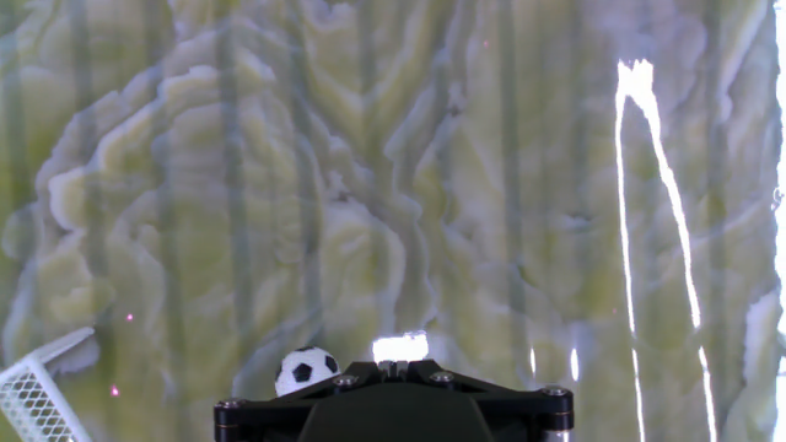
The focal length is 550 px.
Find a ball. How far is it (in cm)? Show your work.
Location: (310, 366)
Endpoints: (275, 378), (332, 356)
Apparent size = √((332 - 275)² + (378 - 356)²) = 61 px
True size ≈ 3.5 cm
Distance from the camera = focal length × true size / apparent size = 550 × 3.5 / 61 = 31.6 cm
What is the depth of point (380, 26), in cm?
31.6
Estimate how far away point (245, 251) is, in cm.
32.2
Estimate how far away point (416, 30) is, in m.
0.32
